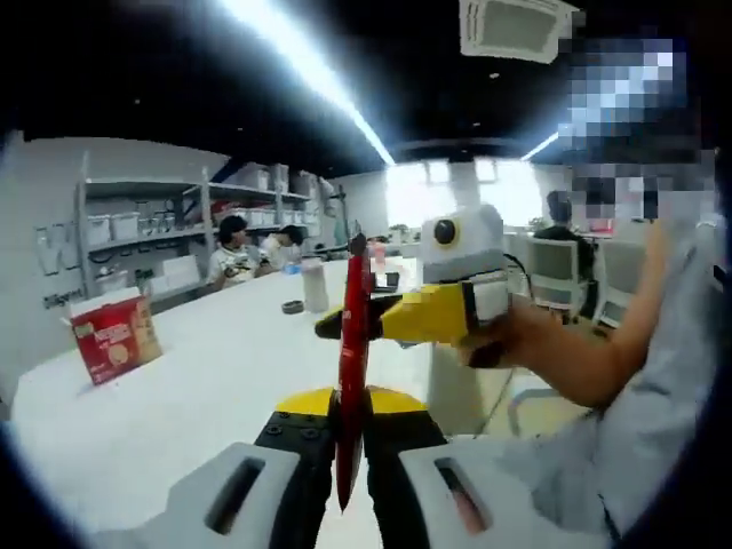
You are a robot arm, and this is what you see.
Query: Checking: how far is the table at [172, 389] from my camera right now? Report lengths in feet.
Result: About 1.1 feet.
Query: Checking: how far is the point at [351, 302] from my camera right now? Report lengths in feet.
Result: About 0.3 feet.
Query: Checking: how far is the point at [349, 73] from my camera right now? Report lengths in feet.
Result: About 6.1 feet.
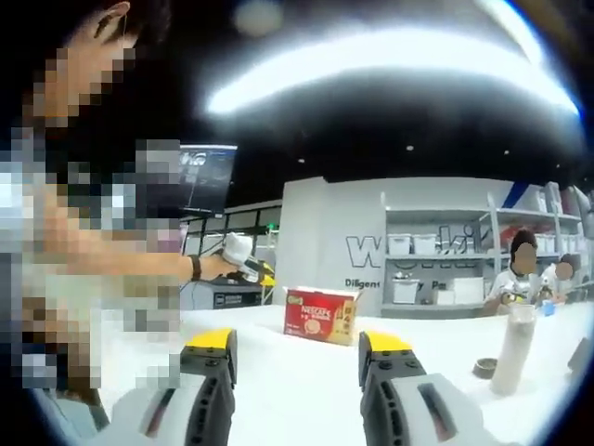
Query: Checking: how far is the point at [329, 275] from my camera right now? Report lengths in feet.
Result: About 9.7 feet.
Query: Checking: how far is the point at [389, 268] from my camera right now? Report lengths in feet.
Result: About 8.3 feet.
Query: Checking: how far is the point at [464, 222] from my camera right now? Report lengths in feet.
Result: About 6.9 feet.
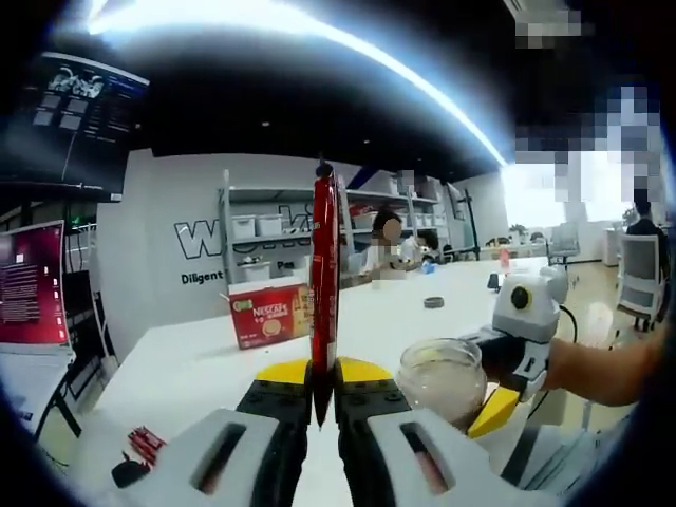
Query: Checking: how far is the red Nescafe box at [271, 315] from my camera right now? Report lengths in feet.
Result: About 2.1 feet.
Query: Checking: how far is the long red coffee stick pouch at [323, 264] from my camera right now? Report lengths in feet.
Result: About 0.3 feet.
Query: Checking: how far is the white table at [180, 370] from my camera right now? Report lengths in feet.
Result: About 1.4 feet.
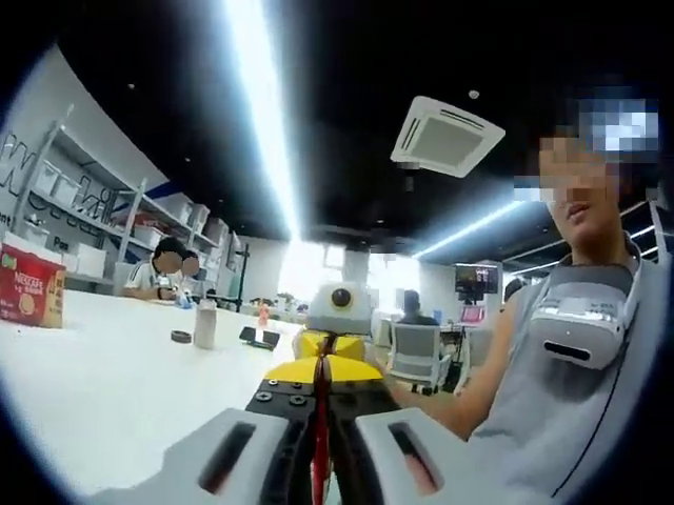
Query: Checking: how far is the pale cylindrical container at [205, 326] from my camera right now? Report lengths in feet.
Result: About 2.1 feet.
Query: Checking: how far is the point at [220, 312] from my camera right now? Report lengths in feet.
Result: About 5.3 feet.
Query: Checking: how far is the point at [286, 299] from my camera right now? Report lengths in feet.
Result: About 11.9 feet.
